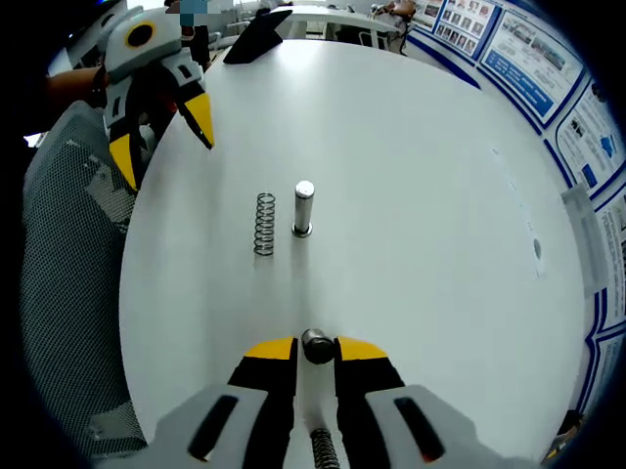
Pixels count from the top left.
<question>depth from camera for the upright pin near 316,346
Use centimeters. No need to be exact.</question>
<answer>about 11 centimeters</answer>
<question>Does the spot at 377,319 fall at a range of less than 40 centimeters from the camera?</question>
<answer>yes</answer>
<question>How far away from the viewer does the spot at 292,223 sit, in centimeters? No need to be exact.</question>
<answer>about 17 centimeters</answer>
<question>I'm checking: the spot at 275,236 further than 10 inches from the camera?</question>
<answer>no</answer>
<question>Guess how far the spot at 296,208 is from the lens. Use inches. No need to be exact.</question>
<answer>about 5 inches</answer>
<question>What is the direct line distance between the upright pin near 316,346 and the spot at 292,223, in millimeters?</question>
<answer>about 100 millimeters</answer>
